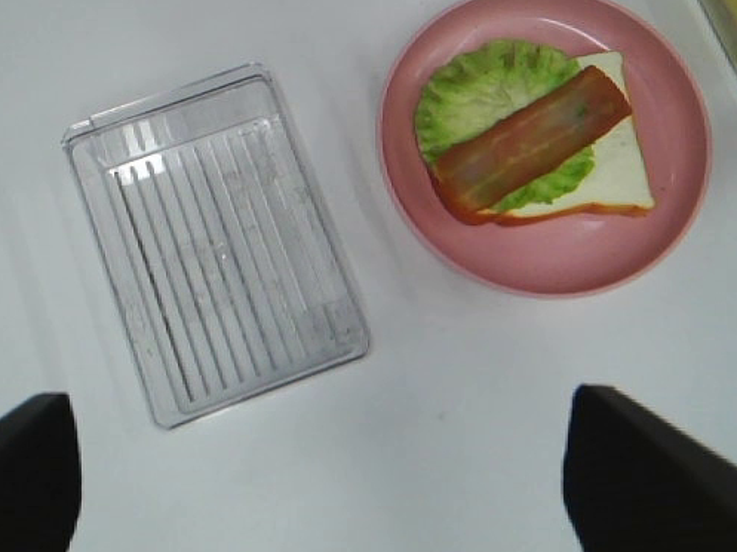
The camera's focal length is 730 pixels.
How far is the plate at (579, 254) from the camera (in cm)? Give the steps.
Actual size ~ 20.4 cm
Edges: (380, 140), (709, 140)
Size in pixels = 709 - 380 = 329 px
Distance from the camera = focal length * actual size / size in pixels = 730 * 20.4 / 329 = 45.3 cm
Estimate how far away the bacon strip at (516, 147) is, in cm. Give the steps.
Actual size ~ 12.9 cm
Edges: (442, 199), (613, 81)
Size in pixels = sqrt((613 - 442)**2 + (199 - 81)**2) = 208 px
Distance from the camera = focal length * actual size / size in pixels = 730 * 12.9 / 208 = 45.3 cm
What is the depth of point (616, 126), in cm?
46.9
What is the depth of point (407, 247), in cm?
48.0
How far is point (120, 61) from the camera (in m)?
0.51
